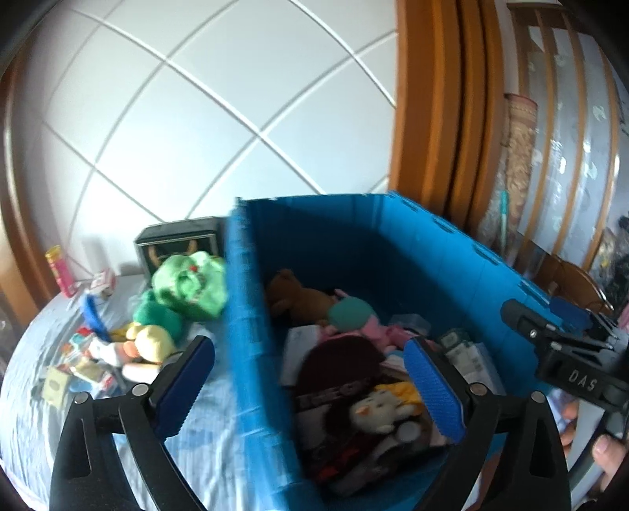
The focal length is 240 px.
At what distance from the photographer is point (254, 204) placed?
51.5cm

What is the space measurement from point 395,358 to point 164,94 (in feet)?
2.879

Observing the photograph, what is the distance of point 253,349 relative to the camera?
0.171 m

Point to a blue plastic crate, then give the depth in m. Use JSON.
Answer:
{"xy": [252, 315], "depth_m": 0.204}

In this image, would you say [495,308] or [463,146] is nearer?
[495,308]

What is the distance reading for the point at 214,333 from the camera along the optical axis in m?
0.549

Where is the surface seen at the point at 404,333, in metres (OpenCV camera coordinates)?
(0.182, 0.125, 0.428)

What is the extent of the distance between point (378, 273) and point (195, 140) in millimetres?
674

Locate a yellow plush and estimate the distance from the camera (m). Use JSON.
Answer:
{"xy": [151, 344], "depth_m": 0.392}

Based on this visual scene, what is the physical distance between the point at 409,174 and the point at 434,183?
9.3 cm

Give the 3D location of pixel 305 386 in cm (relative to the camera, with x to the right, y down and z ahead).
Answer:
(-0.5, 12.7, 23.9)

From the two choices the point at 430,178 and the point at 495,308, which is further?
the point at 430,178

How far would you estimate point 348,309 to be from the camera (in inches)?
19.65

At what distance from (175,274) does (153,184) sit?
13.53 inches

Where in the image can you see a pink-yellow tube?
[61, 271]

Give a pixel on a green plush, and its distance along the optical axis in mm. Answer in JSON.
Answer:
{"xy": [189, 283], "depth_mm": 540}

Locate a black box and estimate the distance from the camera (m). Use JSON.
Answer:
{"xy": [179, 244], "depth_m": 0.631}

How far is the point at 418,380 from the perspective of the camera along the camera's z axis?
0.094 m

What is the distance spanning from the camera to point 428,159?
26.83 inches

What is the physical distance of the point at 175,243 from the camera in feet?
2.058

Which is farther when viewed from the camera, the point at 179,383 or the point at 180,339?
the point at 180,339

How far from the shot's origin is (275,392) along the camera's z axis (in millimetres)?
148
